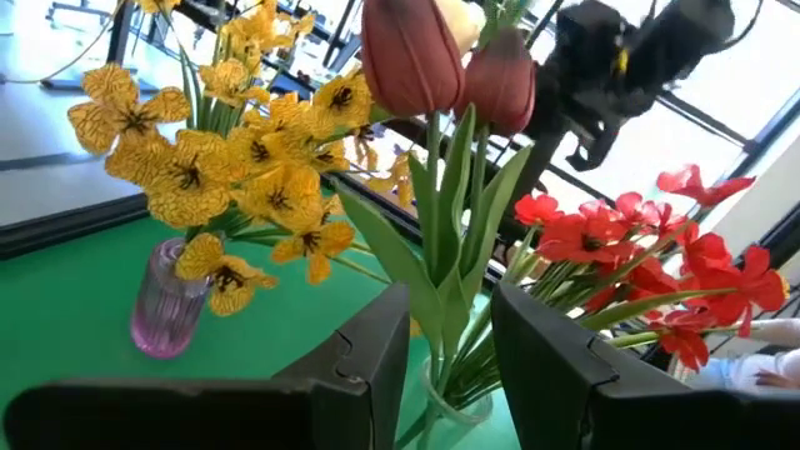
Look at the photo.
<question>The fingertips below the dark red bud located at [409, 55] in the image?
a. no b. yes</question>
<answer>b</answer>
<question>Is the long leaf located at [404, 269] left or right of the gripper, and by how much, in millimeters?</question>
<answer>Left: 10 mm</answer>
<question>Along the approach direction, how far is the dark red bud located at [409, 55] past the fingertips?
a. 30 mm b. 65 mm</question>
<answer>b</answer>
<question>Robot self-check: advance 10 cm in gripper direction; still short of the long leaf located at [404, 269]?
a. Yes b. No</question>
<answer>b</answer>
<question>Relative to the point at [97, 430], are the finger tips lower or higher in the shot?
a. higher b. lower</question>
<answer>a</answer>
